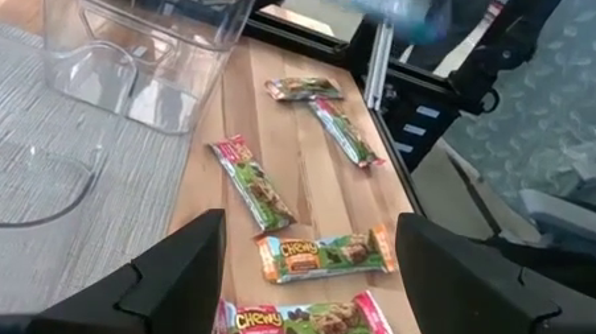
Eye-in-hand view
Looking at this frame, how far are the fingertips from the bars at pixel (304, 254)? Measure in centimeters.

approx 24.9 cm

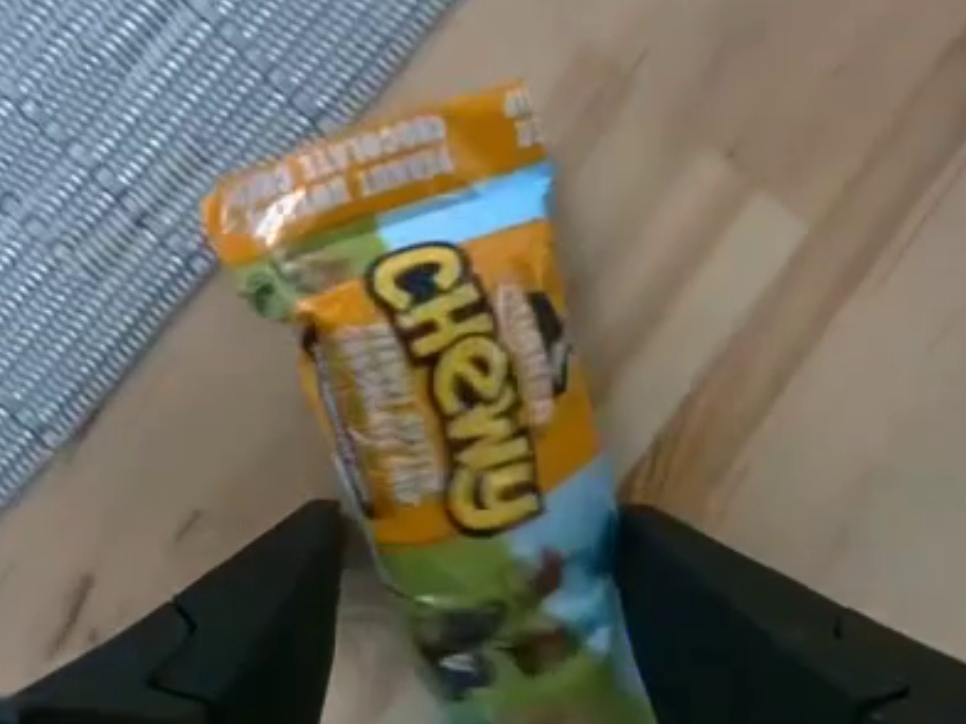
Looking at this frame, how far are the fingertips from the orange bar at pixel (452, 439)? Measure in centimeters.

approx 2.6 cm

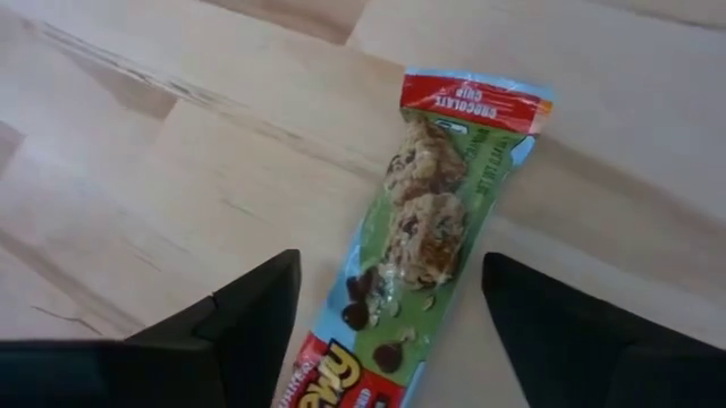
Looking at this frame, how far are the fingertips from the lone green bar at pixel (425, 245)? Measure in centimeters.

approx 1.6 cm

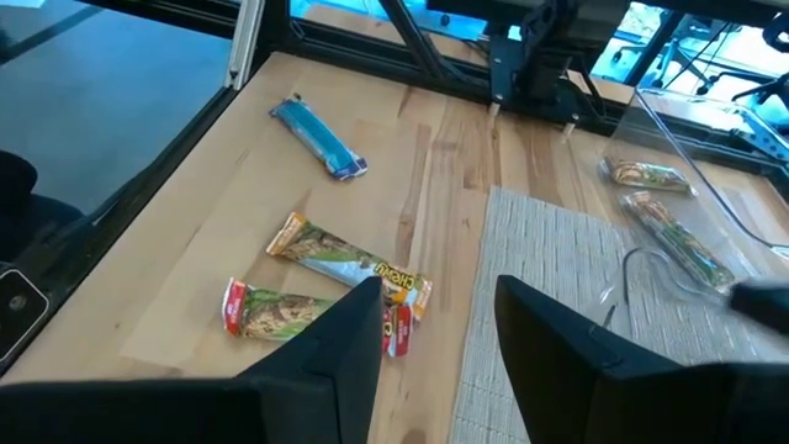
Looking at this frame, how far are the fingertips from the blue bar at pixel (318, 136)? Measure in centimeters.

approx 33.7 cm

